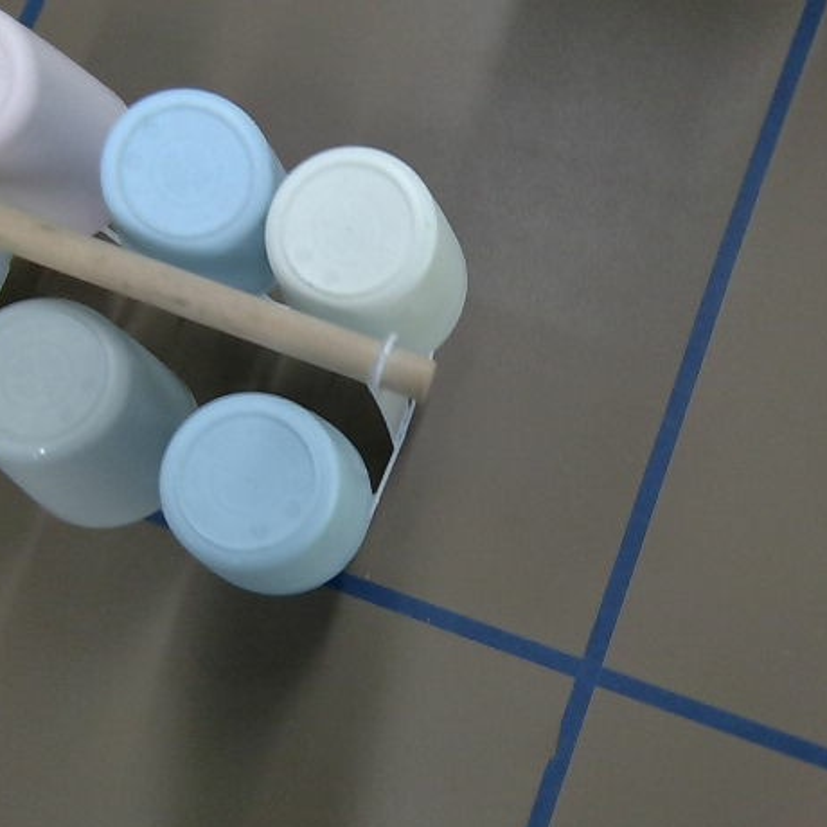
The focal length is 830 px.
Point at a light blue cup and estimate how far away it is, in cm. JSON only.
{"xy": [193, 175], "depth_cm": 27.0}
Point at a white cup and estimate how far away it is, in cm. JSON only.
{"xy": [60, 396], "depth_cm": 26.4}
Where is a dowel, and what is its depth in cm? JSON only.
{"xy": [268, 324], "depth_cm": 24.7}
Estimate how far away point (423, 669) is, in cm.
40.5
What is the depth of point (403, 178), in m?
0.27
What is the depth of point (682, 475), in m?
0.41
